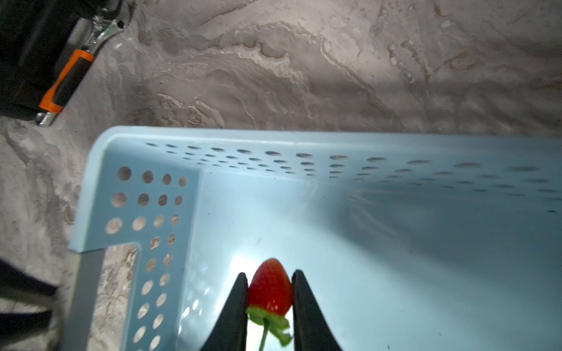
I'm trying to tell which is farther from the camera, the orange-handled wrench at (x=63, y=79) or the strawberry at (x=270, y=290).
The orange-handled wrench.

For the log: distance between the orange-handled wrench at (x=63, y=79) and the strawberry at (x=270, y=290) (mm)?
Around 370mm.

camera to the surface at (x=470, y=223) distance pls
Answer in mm.
Around 125mm.

Along the viewing direction, how far away is the surface at (x=431, y=56) (mm)?
Around 146mm.

I want to know how far the surface at (x=89, y=270) is from the camera. Answer in mm.
Around 117mm.

Can you tell how far the surface at (x=275, y=147) is from the camera (mm)?
Around 87mm.

I need to know which is nearer the camera, the surface at (x=272, y=84) or the surface at (x=101, y=243).
The surface at (x=101, y=243).

